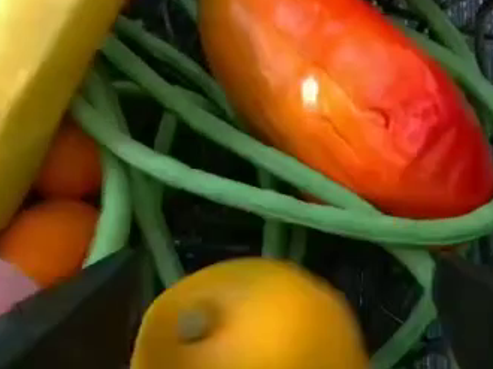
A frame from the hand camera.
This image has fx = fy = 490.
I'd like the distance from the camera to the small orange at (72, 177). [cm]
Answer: ~14 centimetres.
